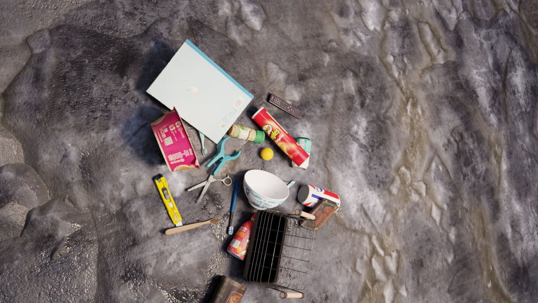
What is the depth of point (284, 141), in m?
1.19
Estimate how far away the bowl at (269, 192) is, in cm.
116.5
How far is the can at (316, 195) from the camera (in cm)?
128.2
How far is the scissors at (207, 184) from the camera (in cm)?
113.2
